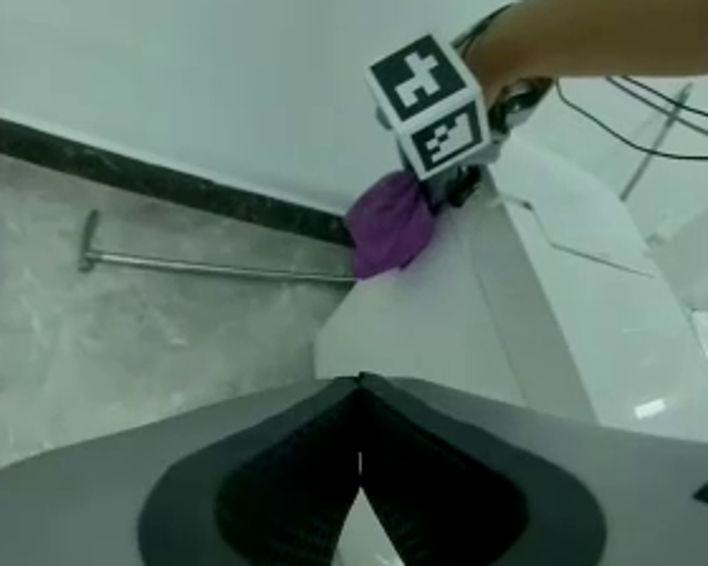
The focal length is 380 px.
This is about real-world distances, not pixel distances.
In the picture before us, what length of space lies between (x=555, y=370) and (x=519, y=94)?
0.765 feet

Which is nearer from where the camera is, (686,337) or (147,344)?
(686,337)

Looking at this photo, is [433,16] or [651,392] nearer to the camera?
[651,392]

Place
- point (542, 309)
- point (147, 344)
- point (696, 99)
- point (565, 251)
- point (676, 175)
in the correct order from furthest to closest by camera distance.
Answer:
point (676, 175) > point (696, 99) > point (147, 344) > point (565, 251) > point (542, 309)

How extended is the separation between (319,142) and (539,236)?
1.544 feet

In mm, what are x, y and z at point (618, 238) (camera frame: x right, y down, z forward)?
(378, -47, 488)

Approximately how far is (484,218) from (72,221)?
696mm

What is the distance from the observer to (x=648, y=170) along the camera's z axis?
88.5 cm

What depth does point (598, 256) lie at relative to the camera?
410 millimetres

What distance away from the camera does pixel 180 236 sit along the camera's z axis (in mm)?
727

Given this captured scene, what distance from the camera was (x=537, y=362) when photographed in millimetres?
308

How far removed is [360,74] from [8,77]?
61.4cm

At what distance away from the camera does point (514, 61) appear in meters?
0.246

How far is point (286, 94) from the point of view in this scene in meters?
0.588

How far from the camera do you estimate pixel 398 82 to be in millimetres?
245

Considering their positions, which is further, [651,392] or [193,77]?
[193,77]

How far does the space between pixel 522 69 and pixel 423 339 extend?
306mm

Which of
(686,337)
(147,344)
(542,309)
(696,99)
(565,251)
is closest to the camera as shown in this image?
(542,309)

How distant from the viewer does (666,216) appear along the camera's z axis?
109.2 cm

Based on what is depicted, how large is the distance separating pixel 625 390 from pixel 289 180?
0.659 meters

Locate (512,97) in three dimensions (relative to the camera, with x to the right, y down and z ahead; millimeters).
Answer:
(140, -156, 290)

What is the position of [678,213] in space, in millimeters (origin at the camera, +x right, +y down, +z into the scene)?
(1131, -180, 1092)

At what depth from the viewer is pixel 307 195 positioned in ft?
2.610
